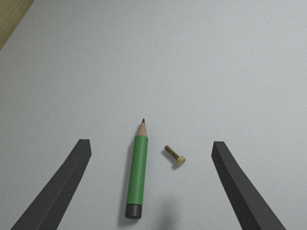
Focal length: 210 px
Input: So how far is the marker at (137, 175) from the bolt at (176, 156)?
[A] 10.5 cm [B] 5.0 cm [C] 21.8 cm
Output: [B]
Input: What distance is the spot at pixel (1, 68) from the camera at?
[A] 72.7 cm [B] 101.8 cm [C] 51.9 cm
Output: [C]
Input: Depth to the spot at pixel (129, 123), please.
[A] 30.2 cm [B] 55.9 cm [C] 103.7 cm [D] 192.3 cm
Output: [A]
Input: Estimate the distance between the camera and the marker at (137, 175).
[A] 23.4 cm [B] 11.2 cm
Output: [A]
Input: What's the distance to the bolt at (176, 156) from the camera position?
[A] 53.0 cm [B] 24.3 cm
Output: [B]
Input: Depth estimate for the spot at pixel (160, 14), please.
[A] 209.4 cm [B] 44.8 cm [C] 74.9 cm [D] 125.2 cm
Output: [B]
Input: Which is nearer in depth, the spot at pixel (140, 36) or the spot at pixel (186, 50)?
[A] the spot at pixel (140, 36) [B] the spot at pixel (186, 50)
Output: [B]
